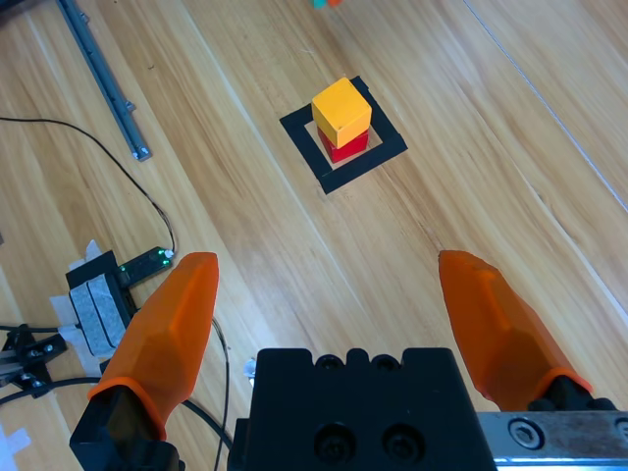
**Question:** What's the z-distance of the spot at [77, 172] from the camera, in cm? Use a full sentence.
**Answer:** Seen from the camera, the spot at [77, 172] lies at a depth of 42.9 cm.

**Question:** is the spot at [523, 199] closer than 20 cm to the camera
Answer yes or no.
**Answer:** no

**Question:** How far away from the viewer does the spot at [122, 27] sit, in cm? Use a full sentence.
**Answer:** Relative to the camera, the spot at [122, 27] sits at a depth of 45.8 cm.

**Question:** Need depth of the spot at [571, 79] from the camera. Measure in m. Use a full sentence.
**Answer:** From the viewpoint of this photo, the spot at [571, 79] is 0.418 m away.

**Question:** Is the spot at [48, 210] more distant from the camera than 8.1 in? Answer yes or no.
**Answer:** yes

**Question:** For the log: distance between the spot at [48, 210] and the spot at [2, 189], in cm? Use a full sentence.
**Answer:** The spot at [48, 210] and the spot at [2, 189] sit about 6.2 cm from each other.

